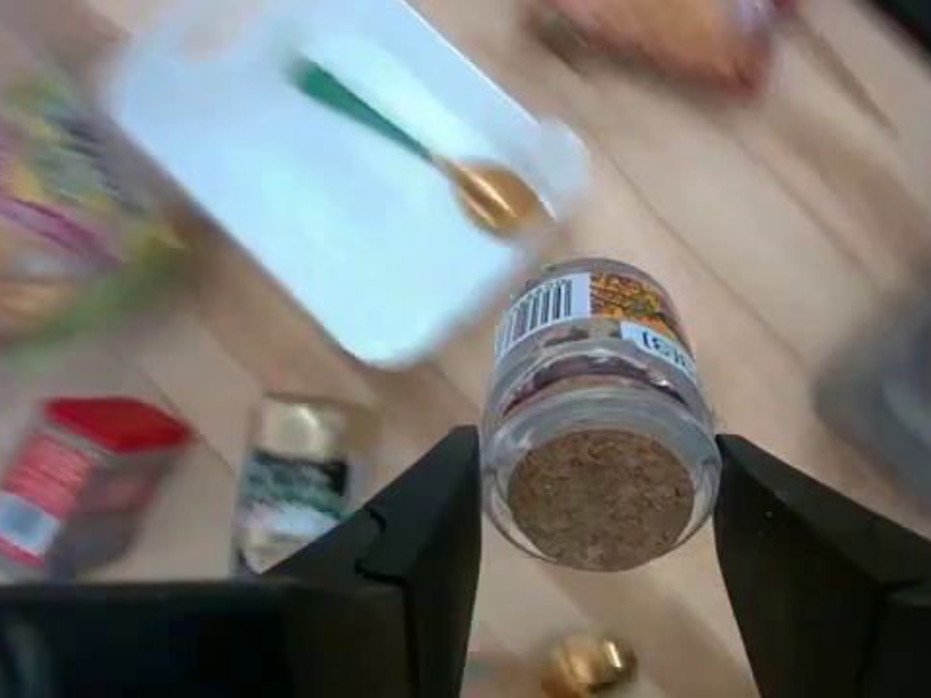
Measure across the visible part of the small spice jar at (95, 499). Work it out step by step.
Real span ≈ 7.3 cm
Endpoints: (15, 454), (139, 524)
Apparent span = √((139 − 15)² + (524 − 454)²) = 142 px
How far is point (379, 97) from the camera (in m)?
0.358
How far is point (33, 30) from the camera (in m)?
0.374
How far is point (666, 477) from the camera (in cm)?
9.6
